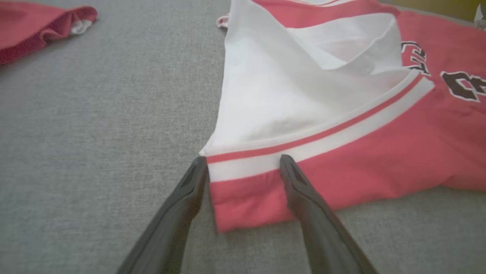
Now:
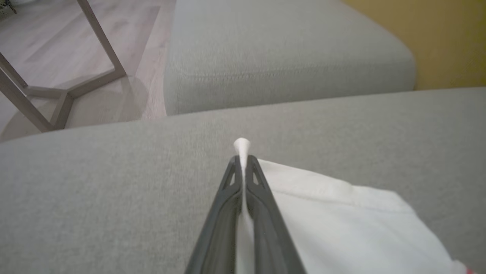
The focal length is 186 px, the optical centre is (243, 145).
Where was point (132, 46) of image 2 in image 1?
out of view
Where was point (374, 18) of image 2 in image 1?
out of view
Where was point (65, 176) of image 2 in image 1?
out of view
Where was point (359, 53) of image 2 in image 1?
out of view
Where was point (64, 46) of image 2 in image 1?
out of view
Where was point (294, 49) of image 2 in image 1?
out of view
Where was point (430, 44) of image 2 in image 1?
out of view
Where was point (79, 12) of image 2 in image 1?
out of view
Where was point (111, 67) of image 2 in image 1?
out of view
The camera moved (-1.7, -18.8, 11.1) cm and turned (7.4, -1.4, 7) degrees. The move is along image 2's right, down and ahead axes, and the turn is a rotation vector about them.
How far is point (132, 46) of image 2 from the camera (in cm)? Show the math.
Same point in image 1: out of view, so can't triangulate
Depth by eye ≈ 115.5 cm
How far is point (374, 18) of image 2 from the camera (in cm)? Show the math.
Same point in image 1: out of view, so can't triangulate
Depth by eye ≈ 52.9 cm
